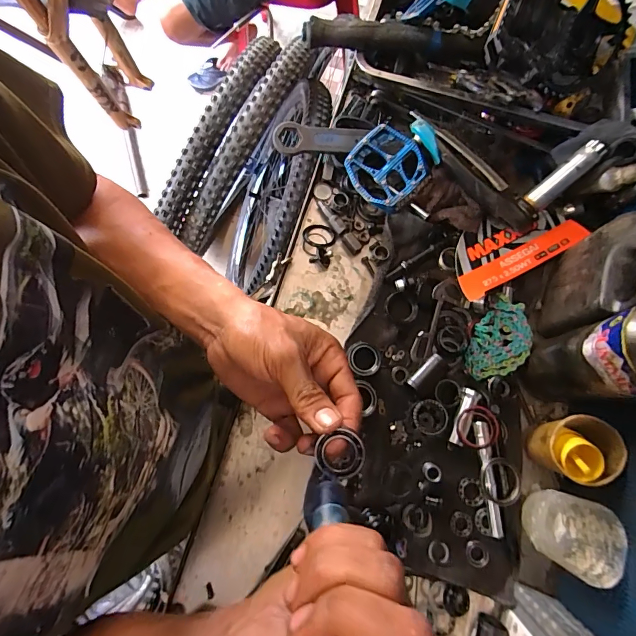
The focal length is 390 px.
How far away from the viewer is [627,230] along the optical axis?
407 millimetres

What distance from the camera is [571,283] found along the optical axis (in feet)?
1.58

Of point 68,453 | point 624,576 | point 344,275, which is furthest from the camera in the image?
point 344,275

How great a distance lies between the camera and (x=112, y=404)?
29.5cm

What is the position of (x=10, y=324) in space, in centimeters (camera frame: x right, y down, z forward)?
(-15.8, 0.2, 20.7)

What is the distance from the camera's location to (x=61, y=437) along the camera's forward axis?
0.791 ft

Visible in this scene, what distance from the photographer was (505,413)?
529 mm

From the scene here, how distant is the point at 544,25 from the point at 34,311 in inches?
19.55

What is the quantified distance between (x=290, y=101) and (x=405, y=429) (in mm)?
904

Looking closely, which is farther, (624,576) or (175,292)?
(624,576)

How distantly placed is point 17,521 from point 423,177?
1.723 feet

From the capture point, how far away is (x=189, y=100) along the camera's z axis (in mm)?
1949

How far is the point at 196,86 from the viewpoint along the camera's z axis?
1575mm

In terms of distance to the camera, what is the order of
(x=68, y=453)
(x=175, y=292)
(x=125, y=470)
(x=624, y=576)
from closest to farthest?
(x=68, y=453) < (x=125, y=470) < (x=175, y=292) < (x=624, y=576)

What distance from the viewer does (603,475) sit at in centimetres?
42.9

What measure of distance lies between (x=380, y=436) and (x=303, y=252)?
0.890 feet

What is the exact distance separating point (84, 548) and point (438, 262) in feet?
1.63

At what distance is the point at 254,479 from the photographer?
1.678 ft

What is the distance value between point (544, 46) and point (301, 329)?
0.37 m

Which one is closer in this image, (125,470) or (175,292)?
(125,470)

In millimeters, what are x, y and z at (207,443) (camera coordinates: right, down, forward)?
(-119, 133, 448)

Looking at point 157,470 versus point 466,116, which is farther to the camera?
point 466,116

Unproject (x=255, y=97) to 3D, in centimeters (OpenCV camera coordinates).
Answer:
(-13.4, -47.4, 79.8)
